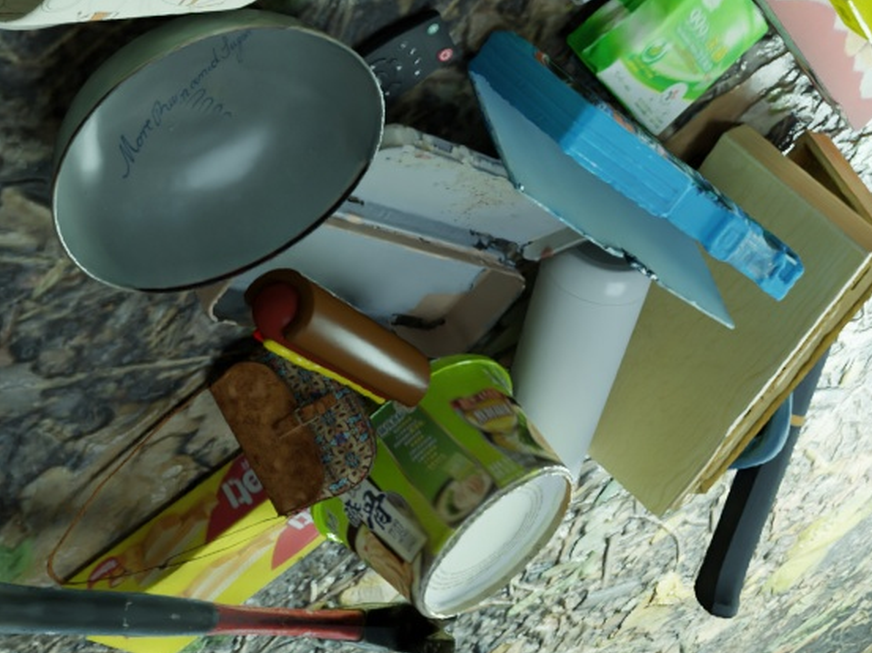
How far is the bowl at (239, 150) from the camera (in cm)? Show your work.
Edge pixels: (56, 148), (378, 148)
True size ≈ 13.8 cm
Apparent size = 378 - 56 = 322 px
Focal length ≈ 1450 px
Depth = focal length × true size / apparent size = 1450 × 13.8 / 322 = 62.1 cm
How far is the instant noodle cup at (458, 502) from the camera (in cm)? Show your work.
Edge pixels: (508, 373), (358, 556)
True size ≈ 14.1 cm
Apparent size = √((508 - 358)² + (556 - 373)²) = 237 px
Depth = focal length × true size / apparent size = 1450 × 14.1 / 237 = 86.3 cm
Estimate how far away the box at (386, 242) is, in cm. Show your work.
Edge pixels: (205, 309), (579, 240)
True size ≈ 20.5 cm
Apparent size = √((579 - 205)² + (309 - 240)²) = 380 px
Depth = focal length × true size / apparent size = 1450 × 20.5 / 380 = 78.2 cm
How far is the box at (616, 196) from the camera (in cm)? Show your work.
Edge pixels: (468, 61), (778, 300)
True size ≈ 21.7 cm
Apparent size = √((778 - 468)² + (300 - 61)²) = 391 px
Depth = focal length × true size / apparent size = 1450 × 21.7 / 391 = 80.5 cm
